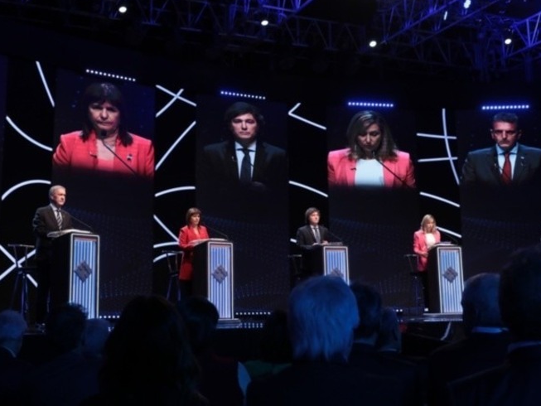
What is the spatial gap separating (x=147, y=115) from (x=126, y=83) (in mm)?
543

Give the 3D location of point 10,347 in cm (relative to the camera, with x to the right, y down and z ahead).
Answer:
(-116, 65, 321)

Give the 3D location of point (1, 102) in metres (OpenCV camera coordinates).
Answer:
(-3.38, -1.27, 9.02)

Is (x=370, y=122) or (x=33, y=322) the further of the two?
(x=370, y=122)

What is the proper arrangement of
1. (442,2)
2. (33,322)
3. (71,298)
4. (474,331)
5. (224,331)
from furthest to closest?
(442,2)
(33,322)
(71,298)
(224,331)
(474,331)

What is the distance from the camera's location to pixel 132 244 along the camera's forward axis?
10.1 m

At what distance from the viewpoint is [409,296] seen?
468 inches

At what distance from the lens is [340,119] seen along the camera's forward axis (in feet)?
39.8

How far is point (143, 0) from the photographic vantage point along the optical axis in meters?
11.5

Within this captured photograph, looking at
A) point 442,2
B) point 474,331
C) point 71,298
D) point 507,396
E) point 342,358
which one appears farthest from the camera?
point 442,2

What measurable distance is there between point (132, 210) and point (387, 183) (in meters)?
4.31

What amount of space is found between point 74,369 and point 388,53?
12.6 metres

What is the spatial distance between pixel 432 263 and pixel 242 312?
2.87 metres

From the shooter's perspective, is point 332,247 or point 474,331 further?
point 332,247

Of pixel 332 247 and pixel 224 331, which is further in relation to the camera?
pixel 332 247

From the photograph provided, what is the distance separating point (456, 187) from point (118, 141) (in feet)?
19.3

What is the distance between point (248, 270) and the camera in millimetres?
10974

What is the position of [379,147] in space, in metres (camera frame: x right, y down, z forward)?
(1.83, -0.93, 12.08)

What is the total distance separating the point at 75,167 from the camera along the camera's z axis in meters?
9.71

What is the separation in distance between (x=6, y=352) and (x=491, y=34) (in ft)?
38.9

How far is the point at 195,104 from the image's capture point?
1115 cm

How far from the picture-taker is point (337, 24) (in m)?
12.8

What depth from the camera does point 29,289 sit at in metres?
9.37
